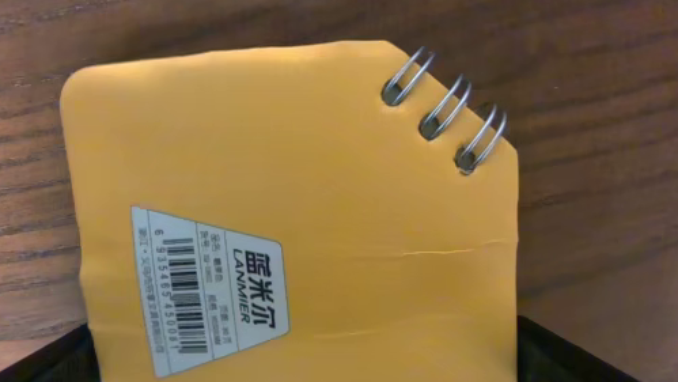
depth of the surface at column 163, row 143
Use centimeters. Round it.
approximately 8 centimeters
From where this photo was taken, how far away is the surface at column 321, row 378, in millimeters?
approximately 83 millimeters
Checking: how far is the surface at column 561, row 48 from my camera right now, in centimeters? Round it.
approximately 9 centimeters
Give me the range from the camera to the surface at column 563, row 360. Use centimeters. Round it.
approximately 8 centimeters
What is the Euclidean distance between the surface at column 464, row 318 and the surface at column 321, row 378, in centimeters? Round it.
approximately 3 centimeters
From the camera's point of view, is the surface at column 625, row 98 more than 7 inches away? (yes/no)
no
